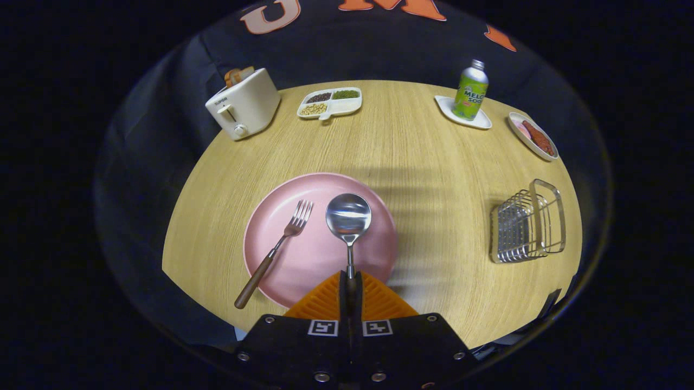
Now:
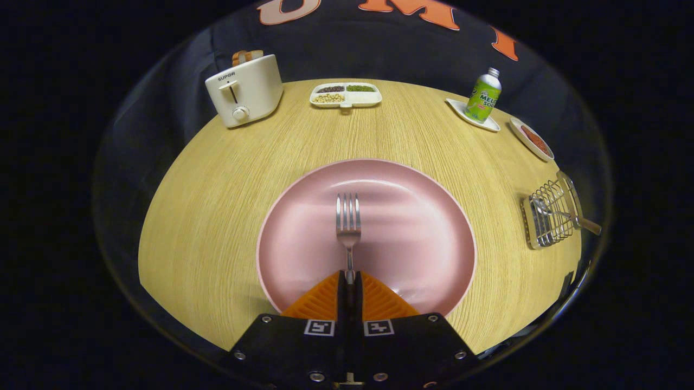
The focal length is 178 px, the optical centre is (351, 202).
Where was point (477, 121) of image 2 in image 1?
[465, 119]
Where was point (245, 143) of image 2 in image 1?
[246, 155]
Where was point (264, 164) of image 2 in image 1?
[258, 175]
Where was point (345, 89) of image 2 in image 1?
[331, 96]
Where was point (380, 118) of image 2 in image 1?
[355, 126]
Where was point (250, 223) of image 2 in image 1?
[246, 220]
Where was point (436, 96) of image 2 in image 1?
[426, 93]
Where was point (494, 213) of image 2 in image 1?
[448, 220]
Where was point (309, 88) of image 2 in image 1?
[301, 97]
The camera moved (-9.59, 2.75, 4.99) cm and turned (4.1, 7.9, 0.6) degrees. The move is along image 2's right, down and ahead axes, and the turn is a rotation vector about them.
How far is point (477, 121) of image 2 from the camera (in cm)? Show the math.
Same point in image 1: (465, 119)
Lens distortion: too large to triangulate
Estimated depth ≈ 31.9 cm
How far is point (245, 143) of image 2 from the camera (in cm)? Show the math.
Same point in image 1: (246, 155)
Lens distortion: too large to triangulate
Estimated depth ≈ 27.0 cm
